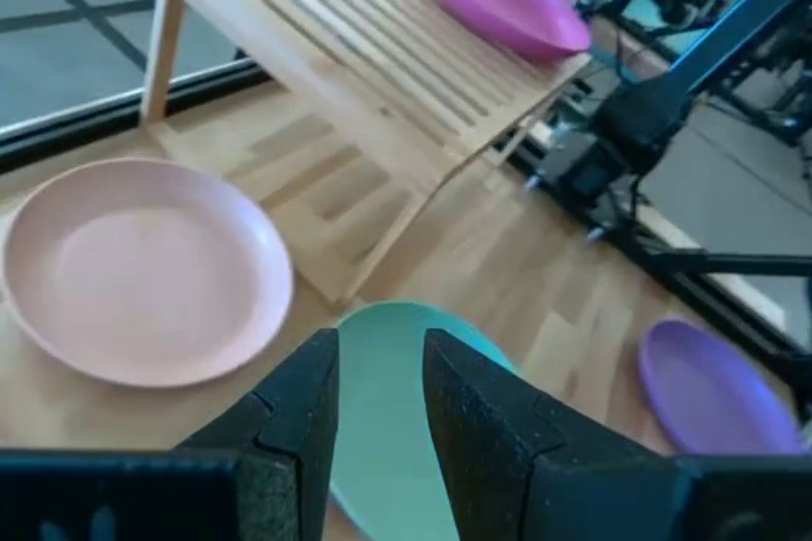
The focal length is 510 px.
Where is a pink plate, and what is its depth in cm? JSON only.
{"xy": [147, 269], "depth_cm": 37.9}
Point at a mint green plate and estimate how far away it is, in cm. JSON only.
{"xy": [388, 491], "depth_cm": 34.6}
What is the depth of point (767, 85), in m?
1.557
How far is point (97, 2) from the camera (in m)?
2.010
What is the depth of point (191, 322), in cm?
36.8
